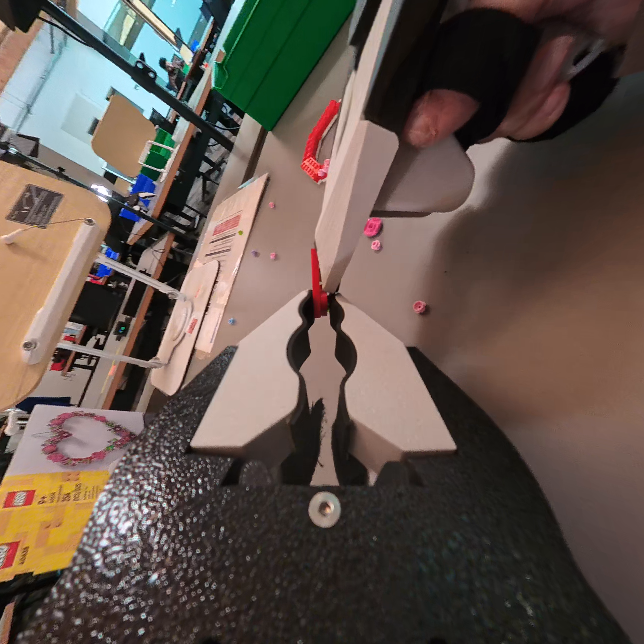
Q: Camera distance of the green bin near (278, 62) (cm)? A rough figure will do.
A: Roughly 40cm
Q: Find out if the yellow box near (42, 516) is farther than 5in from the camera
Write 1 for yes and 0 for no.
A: 1
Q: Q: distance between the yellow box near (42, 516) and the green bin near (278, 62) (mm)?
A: Roughly 636mm
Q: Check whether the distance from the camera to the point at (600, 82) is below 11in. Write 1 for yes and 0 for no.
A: 1
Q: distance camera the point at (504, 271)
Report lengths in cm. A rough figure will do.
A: Roughly 14cm
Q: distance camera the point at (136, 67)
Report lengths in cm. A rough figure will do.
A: Roughly 51cm
